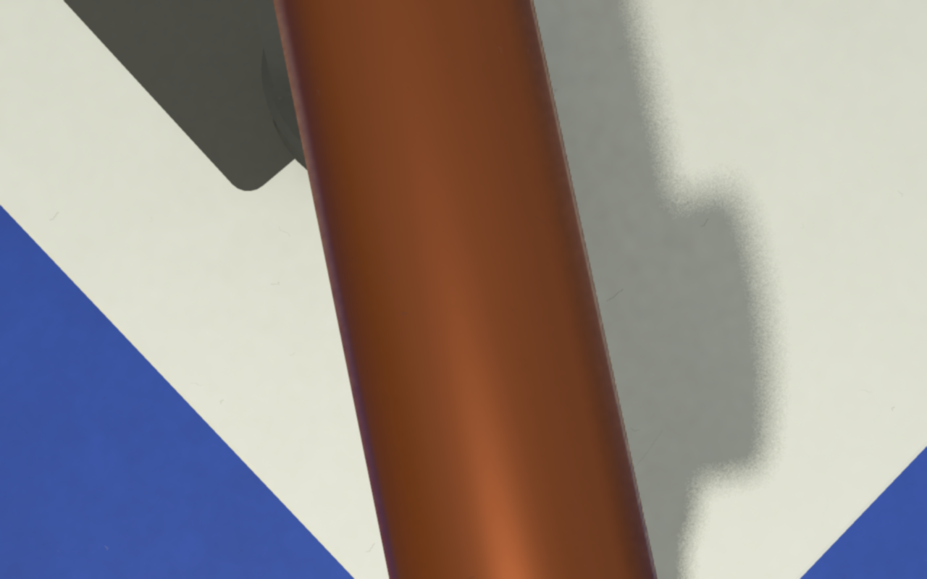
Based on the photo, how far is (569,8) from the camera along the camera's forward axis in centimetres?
88.2

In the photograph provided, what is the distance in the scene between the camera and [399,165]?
43.9 cm

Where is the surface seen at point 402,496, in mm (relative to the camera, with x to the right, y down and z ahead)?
(-17, 59, 443)

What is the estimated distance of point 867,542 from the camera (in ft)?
5.395

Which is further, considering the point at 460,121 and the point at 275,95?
the point at 275,95

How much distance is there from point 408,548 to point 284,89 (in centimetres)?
32.1

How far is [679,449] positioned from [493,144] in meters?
0.412

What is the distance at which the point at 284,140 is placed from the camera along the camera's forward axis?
0.840 metres

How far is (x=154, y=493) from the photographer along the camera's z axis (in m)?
1.660

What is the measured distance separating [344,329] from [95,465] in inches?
49.96

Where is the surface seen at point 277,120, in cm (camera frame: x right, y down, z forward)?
(-9.9, -9.0, 83.1)

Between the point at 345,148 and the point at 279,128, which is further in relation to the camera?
the point at 279,128

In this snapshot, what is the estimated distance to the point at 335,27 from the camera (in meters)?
0.447

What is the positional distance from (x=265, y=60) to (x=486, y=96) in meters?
0.417

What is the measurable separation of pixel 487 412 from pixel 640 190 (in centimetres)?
44.2

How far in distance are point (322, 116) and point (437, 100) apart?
0.037m

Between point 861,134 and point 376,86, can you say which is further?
point 861,134

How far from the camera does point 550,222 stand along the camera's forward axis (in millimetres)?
447

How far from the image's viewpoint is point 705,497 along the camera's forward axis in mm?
813

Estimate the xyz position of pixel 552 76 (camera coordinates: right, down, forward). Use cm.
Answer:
(5.0, -11.9, 87.2)

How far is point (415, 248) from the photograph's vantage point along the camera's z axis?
437mm
